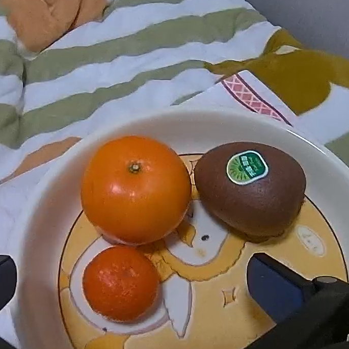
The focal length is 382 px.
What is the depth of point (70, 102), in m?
0.570
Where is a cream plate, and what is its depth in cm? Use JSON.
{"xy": [48, 205], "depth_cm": 19.9}
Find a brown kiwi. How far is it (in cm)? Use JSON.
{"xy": [250, 188], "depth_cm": 18.4}
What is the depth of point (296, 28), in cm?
81.3
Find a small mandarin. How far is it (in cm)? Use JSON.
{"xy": [122, 283], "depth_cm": 16.6}
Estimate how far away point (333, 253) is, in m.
0.199
